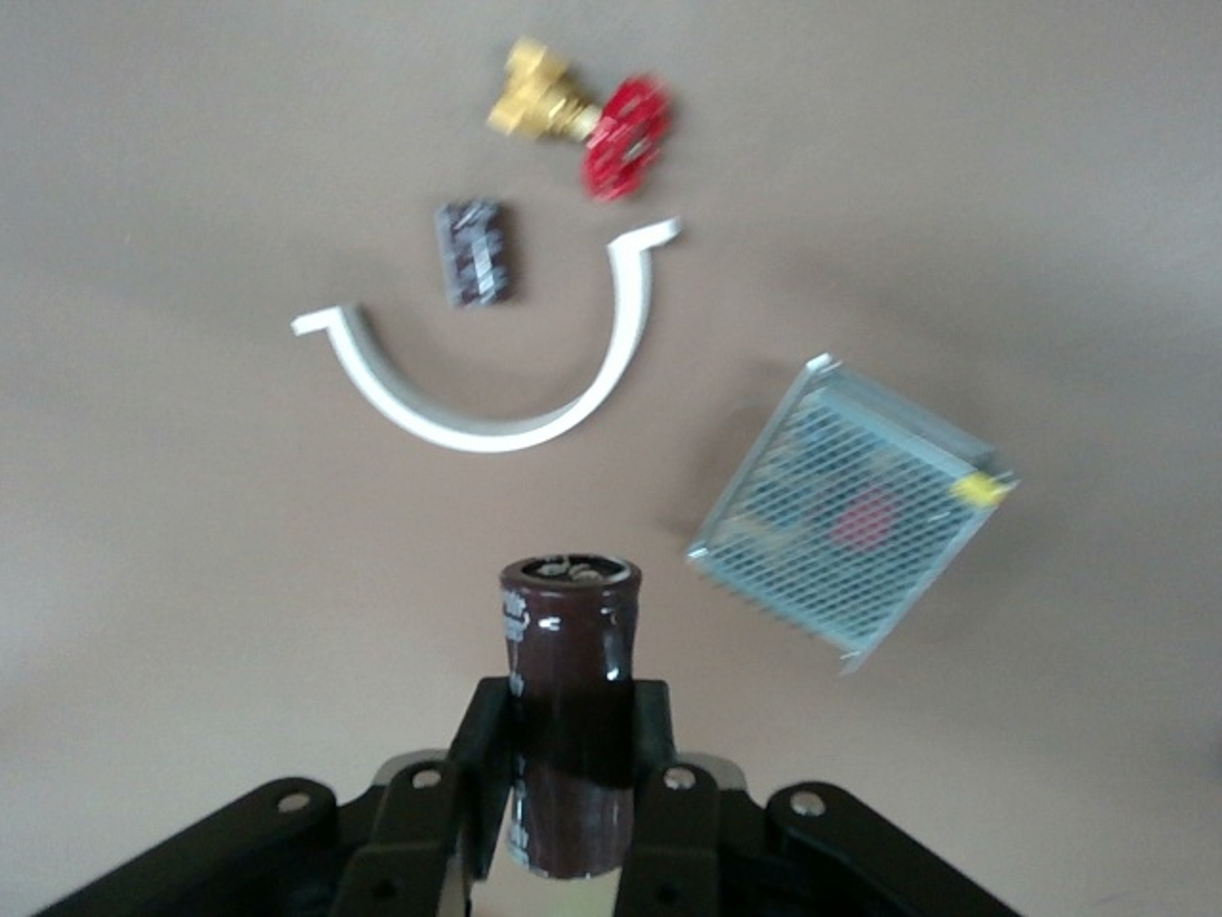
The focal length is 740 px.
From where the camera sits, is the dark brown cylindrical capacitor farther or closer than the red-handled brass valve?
closer

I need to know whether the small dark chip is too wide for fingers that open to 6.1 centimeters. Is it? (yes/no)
no

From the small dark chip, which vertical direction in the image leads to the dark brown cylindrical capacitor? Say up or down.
down

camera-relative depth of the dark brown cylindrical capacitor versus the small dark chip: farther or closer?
closer

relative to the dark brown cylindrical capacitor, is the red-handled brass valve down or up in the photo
up

